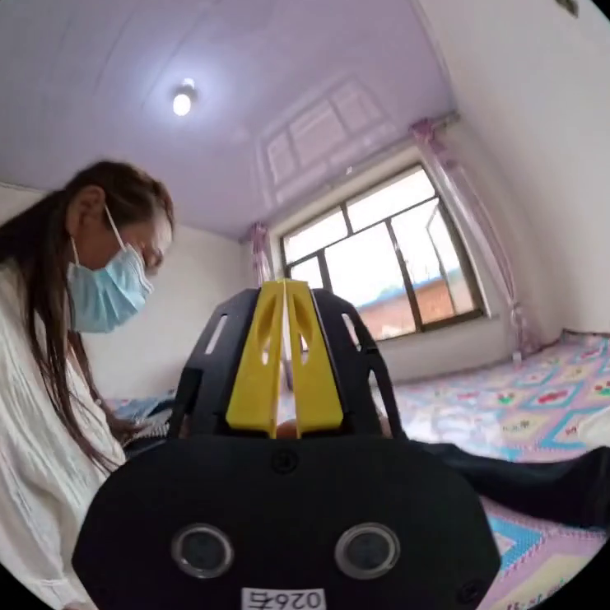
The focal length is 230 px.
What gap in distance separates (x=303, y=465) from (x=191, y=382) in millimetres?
45

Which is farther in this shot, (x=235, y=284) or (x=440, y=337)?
(x=235, y=284)

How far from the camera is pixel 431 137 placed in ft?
5.211

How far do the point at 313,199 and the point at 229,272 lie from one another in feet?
4.497

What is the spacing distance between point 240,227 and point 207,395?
3080mm

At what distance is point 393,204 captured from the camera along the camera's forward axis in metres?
2.144

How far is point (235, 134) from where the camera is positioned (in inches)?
61.31

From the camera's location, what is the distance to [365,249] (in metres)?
2.311

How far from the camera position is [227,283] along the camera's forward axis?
9.146 feet

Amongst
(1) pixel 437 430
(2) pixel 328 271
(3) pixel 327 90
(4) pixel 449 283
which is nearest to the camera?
(1) pixel 437 430

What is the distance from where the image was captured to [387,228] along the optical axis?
2172 mm

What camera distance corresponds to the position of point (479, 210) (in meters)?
1.453

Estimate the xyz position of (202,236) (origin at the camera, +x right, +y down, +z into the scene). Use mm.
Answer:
(-1301, -854, 2696)

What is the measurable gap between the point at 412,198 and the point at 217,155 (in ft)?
6.194

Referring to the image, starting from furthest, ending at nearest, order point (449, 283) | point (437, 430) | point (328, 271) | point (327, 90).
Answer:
point (328, 271), point (449, 283), point (327, 90), point (437, 430)

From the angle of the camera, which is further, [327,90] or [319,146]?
[319,146]

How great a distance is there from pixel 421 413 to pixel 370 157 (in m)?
2.270

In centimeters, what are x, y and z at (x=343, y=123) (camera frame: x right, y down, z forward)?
(35.2, -153.9, 162.5)

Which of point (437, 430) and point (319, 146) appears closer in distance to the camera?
point (437, 430)

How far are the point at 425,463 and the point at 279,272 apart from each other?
9.231ft

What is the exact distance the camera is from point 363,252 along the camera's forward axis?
91.39 inches

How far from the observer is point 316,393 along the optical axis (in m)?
0.069

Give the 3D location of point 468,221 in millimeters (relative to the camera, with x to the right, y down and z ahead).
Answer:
(1322, -637, 1537)
